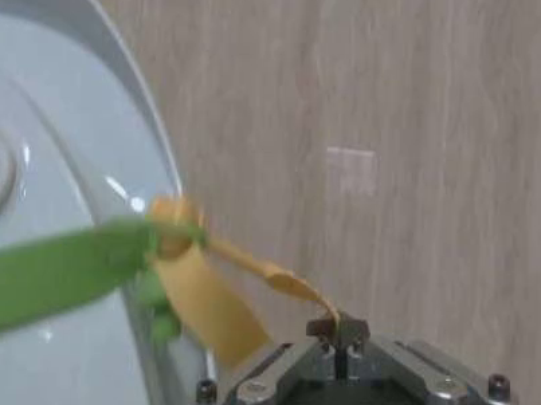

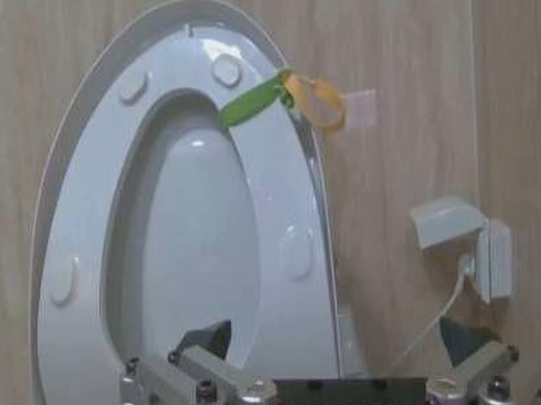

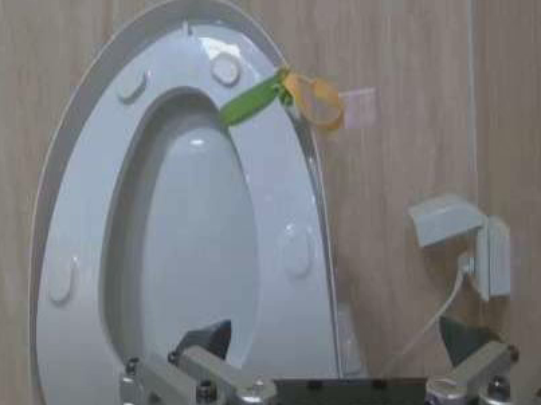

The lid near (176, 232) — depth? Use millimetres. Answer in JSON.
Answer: {"result_mm": 611}
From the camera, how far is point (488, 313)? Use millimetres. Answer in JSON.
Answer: {"result_mm": 754}
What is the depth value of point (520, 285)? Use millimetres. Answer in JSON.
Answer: {"result_mm": 695}
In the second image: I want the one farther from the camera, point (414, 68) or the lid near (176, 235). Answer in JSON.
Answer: {"result": "point (414, 68)"}
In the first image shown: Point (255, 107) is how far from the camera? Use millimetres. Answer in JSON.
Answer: {"result_mm": 437}
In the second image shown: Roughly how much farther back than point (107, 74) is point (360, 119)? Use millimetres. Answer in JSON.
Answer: {"result_mm": 168}
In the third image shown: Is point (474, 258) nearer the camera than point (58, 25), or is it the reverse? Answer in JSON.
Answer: {"result": "point (474, 258)"}
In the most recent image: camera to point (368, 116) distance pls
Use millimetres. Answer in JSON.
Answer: {"result_mm": 804}
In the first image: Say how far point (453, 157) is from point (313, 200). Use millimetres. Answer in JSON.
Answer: {"result_mm": 139}
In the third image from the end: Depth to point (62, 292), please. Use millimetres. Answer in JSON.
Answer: {"result_mm": 161}
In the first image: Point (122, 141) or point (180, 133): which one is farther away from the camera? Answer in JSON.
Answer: {"result": "point (180, 133)"}
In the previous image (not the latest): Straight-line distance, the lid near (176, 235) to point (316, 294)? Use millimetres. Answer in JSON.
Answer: {"result_mm": 241}
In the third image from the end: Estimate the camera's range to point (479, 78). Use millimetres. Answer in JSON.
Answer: {"result_mm": 402}
